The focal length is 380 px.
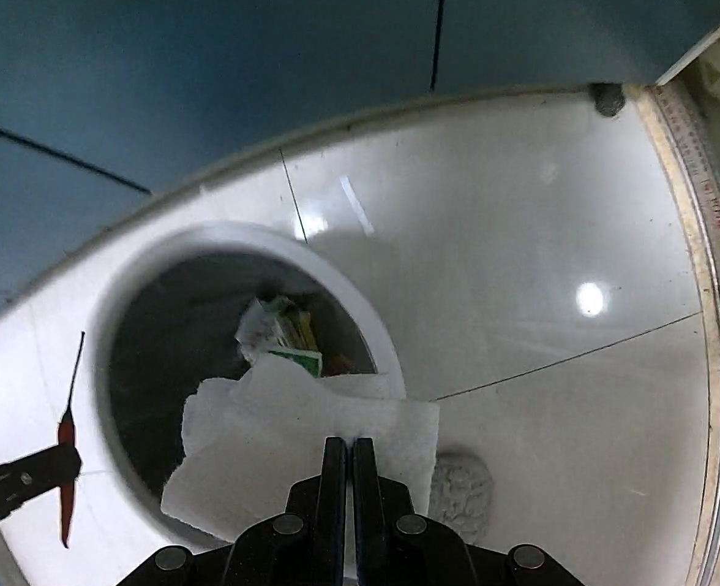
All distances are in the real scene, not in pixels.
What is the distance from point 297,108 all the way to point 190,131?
108mm

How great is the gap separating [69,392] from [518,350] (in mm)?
749

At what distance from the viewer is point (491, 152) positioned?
47.3 centimetres

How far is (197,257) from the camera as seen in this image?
9.72 inches

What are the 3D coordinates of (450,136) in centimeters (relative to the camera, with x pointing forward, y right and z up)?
(47.9, 12.3, 21.9)

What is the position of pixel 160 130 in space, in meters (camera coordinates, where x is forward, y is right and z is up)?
(0.288, -0.179, 0.157)

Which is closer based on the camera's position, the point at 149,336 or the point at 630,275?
the point at 149,336

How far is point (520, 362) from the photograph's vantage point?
0.457 m

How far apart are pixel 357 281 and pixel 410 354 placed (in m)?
0.115

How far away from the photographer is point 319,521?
2.99 inches

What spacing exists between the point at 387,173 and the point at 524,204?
187 mm

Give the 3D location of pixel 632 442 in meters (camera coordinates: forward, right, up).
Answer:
(0.434, 0.425, -0.209)

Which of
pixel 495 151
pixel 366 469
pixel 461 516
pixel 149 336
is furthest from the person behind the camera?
pixel 495 151

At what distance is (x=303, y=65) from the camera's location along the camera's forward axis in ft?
0.905

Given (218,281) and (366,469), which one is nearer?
(366,469)

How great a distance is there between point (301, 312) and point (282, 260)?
19.6cm

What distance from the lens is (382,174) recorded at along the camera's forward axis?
48.4 cm

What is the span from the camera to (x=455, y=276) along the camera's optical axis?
18.51 inches

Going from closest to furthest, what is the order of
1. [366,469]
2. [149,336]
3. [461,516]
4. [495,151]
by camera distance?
1. [366,469]
2. [149,336]
3. [461,516]
4. [495,151]

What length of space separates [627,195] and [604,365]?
25.9 cm

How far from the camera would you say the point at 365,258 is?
1.577ft

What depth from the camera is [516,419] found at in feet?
1.488
